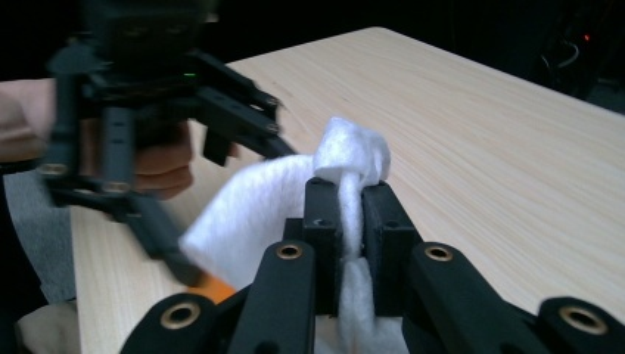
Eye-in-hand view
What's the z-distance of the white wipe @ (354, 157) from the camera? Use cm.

9.6

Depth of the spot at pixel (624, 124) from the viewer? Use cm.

38.3

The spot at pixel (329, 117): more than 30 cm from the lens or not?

Yes.

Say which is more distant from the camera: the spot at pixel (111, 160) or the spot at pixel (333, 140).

spot at pixel (111, 160)

